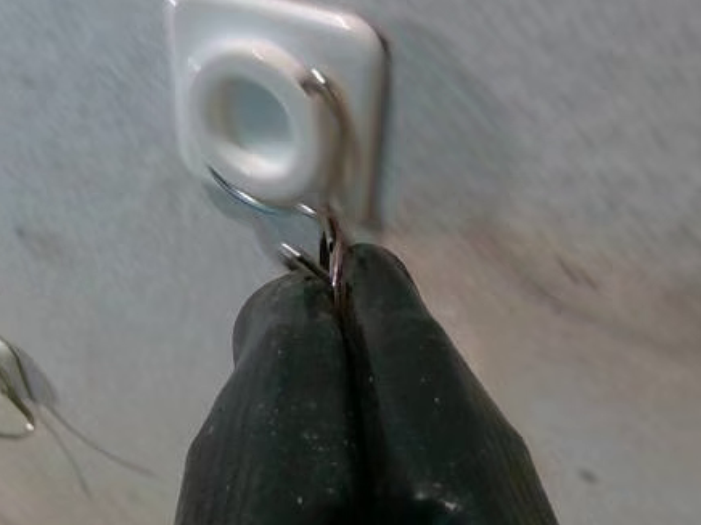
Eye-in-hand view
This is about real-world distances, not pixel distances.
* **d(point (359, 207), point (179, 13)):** 5 cm
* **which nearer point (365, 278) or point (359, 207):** point (365, 278)
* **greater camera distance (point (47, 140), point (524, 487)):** point (47, 140)
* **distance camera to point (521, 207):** 11 cm
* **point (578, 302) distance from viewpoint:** 12 cm
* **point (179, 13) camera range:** 12 cm
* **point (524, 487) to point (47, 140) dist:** 15 cm
